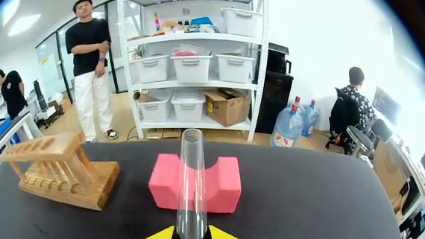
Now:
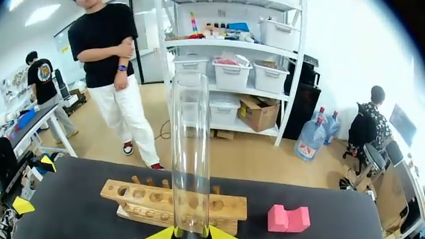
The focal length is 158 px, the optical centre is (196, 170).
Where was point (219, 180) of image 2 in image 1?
[114, 143]
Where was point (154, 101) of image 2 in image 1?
[123, 109]
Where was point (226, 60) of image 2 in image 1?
[184, 52]
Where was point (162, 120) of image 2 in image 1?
[129, 126]
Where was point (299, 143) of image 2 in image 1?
[274, 135]
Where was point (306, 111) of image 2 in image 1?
[280, 101]
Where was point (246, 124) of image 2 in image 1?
[214, 120]
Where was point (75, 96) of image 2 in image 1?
[53, 108]
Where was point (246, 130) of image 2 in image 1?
[214, 126]
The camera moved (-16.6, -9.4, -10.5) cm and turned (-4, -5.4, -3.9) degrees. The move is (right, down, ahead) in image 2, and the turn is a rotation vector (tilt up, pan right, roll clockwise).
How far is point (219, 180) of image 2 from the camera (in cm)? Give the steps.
Same point in image 1: (114, 143)
Lens distortion: too large to triangulate
Depth ≈ 35.4 cm
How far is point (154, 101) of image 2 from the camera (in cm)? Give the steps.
Same point in image 1: (123, 109)
Lens distortion: too large to triangulate
Depth ≈ 233.6 cm
